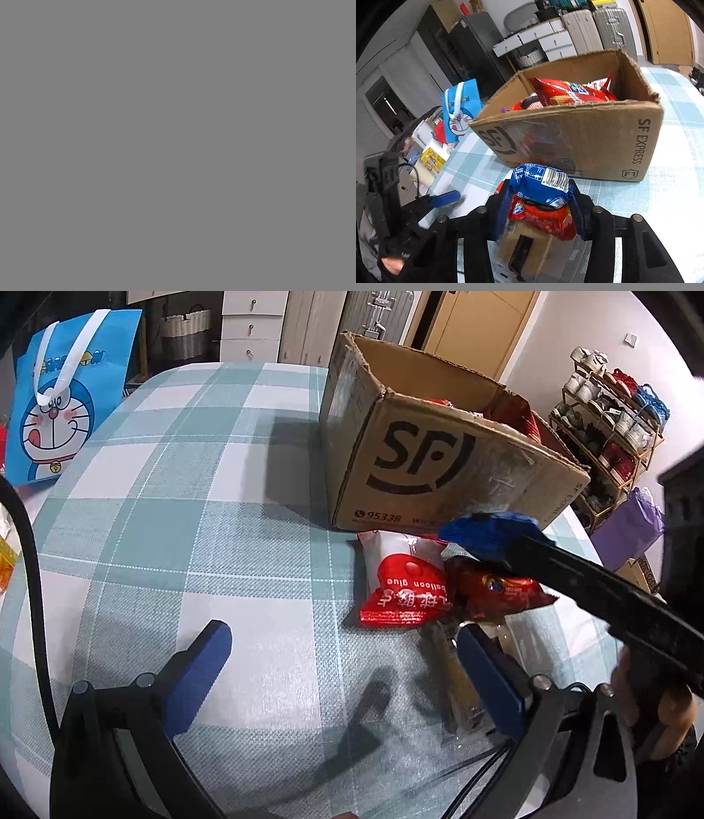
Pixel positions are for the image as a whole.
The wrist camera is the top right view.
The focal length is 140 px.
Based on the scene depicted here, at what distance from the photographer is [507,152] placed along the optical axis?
19.5 cm

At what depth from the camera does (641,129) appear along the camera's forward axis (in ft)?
0.250

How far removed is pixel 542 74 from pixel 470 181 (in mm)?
274

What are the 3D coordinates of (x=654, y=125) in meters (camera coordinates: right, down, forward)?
(0.086, -0.013, 0.068)

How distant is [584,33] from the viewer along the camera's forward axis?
1.139 m

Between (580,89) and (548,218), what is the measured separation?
0.131m

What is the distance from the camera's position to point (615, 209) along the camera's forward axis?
0.404ft

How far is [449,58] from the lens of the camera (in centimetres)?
212.6

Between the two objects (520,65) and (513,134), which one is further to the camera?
(520,65)

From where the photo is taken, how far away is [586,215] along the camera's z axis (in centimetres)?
7.1

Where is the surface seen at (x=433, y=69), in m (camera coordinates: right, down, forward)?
(-2.291, -1.710, 2.379)

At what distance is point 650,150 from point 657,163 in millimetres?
83

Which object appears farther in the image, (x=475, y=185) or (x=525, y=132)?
(x=475, y=185)

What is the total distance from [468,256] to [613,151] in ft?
0.421

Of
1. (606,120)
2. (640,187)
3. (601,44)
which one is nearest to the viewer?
(606,120)

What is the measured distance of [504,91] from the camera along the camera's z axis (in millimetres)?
236

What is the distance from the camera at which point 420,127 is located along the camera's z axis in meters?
0.800

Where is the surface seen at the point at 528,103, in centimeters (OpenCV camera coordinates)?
(-0.2, -5.1, 18.0)

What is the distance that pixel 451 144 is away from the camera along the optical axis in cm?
65.6

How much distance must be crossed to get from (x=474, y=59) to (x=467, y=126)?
1988 millimetres

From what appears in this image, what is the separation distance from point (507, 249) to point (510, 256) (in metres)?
0.010

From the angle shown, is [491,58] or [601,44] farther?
[491,58]

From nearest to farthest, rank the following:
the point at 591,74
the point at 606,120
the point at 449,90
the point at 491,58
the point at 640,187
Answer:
the point at 606,120, the point at 640,187, the point at 591,74, the point at 449,90, the point at 491,58
